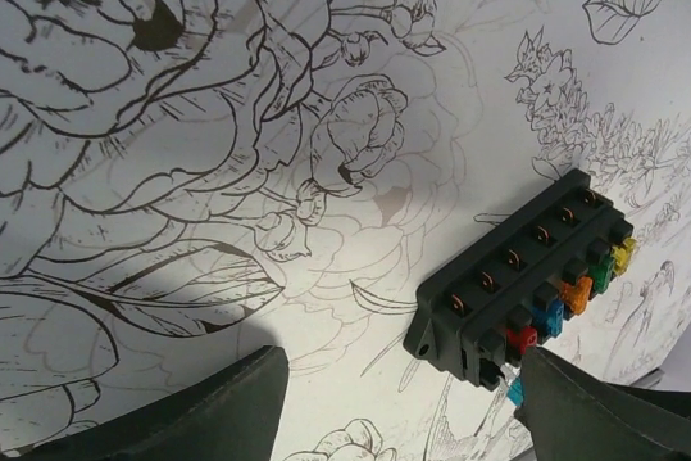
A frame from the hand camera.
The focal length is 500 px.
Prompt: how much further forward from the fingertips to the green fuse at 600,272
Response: 2.2 inches.

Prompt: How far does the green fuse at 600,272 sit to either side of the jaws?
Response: 3.4 inches to the right.

